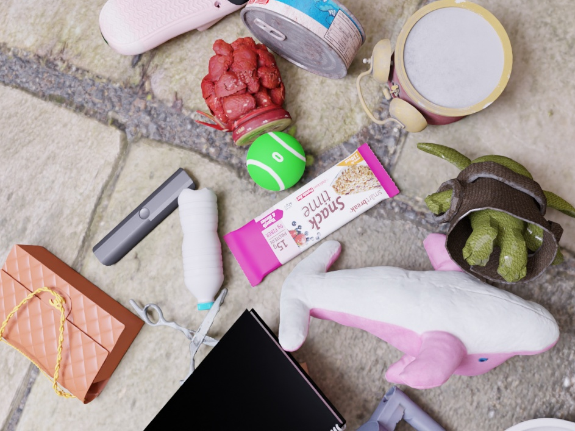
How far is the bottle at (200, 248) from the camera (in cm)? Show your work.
Edge pixels: (196, 190), (206, 310)
Real size ≈ 13.6 cm
Size in the image = sqrt((206 - 196)^2 + (310 - 190)^2) = 120 px
Focal length ≈ 560 px
Distance from the camera = focal length * real size / size in the image = 560 * 13.6 / 120 = 63.5 cm
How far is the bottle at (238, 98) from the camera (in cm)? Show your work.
Edge pixels: (244, 37), (244, 145)
Real size ≈ 12.3 cm
Size in the image = 145 - 37 = 108 px
Distance from the camera = focal length * real size / size in the image = 560 * 12.3 / 108 = 63.8 cm
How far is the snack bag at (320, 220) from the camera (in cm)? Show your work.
Edge pixels: (236, 260), (382, 165)
Real size ≈ 19.6 cm
Size in the image = sqrt((382 - 236)^2 + (260 - 165)^2) = 174 px
Distance from the camera = focal length * real size / size in the image = 560 * 19.6 / 174 = 63.1 cm
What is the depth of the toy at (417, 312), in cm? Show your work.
Edge pixels: (277, 337), (555, 319)
Real size ≈ 27.7 cm
Size in the image = sqrt((555 - 277)^2 + (337 - 319)^2) = 279 px
Distance from the camera = focal length * real size / size in the image = 560 * 27.7 / 279 = 55.6 cm
